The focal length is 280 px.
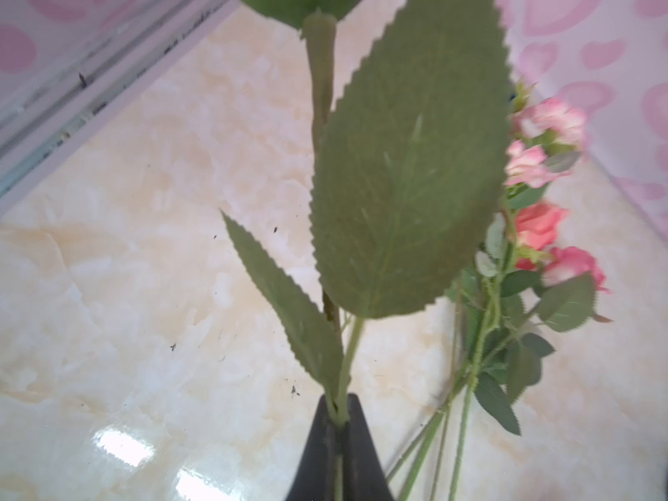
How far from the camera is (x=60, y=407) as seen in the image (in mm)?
187

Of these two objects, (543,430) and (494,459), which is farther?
(543,430)

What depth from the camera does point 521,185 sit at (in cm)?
25.1

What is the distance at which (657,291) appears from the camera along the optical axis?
0.374m

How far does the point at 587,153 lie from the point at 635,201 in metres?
0.105

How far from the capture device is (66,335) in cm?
19.2

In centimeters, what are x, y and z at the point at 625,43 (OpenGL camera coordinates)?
(31.3, 20.7, -29.7)

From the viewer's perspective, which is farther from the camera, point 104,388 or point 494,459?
point 494,459

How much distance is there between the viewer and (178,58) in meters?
0.236

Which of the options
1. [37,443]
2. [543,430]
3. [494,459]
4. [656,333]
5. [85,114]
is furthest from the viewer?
[656,333]

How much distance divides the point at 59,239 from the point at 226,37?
0.200 metres

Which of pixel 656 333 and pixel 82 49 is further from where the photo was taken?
pixel 656 333

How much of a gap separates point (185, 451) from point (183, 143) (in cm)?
21.8

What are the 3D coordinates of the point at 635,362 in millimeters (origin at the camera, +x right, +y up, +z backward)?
(376, -130, -346)

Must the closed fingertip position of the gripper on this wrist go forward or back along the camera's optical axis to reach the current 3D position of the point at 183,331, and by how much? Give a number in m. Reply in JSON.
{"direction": "forward", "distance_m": 0.118}

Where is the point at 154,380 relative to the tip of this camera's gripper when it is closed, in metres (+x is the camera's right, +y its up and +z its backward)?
(-0.129, -0.037, -0.109)

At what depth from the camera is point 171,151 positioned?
0.225 metres

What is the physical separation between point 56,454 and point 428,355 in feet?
0.931

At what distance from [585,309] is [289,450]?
27.5 cm

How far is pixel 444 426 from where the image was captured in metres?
0.262

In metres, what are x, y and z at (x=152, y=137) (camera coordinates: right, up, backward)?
(-0.143, 0.083, -0.222)

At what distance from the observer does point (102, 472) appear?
0.621 ft

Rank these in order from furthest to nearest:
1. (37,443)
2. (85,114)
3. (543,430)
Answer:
1. (543,430)
2. (85,114)
3. (37,443)

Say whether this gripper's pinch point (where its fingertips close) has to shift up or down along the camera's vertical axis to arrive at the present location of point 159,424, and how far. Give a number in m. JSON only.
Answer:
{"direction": "down", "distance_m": 0.065}

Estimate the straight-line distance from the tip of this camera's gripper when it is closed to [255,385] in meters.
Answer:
0.150

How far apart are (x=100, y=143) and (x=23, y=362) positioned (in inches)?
5.84

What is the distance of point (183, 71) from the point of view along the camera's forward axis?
23.4cm
